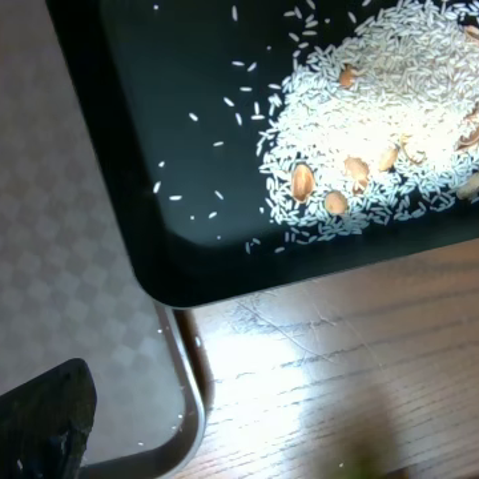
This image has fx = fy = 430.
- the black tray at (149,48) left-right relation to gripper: left
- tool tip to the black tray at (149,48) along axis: 185mm
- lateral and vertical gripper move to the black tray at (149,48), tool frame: left by 83mm, up by 68mm
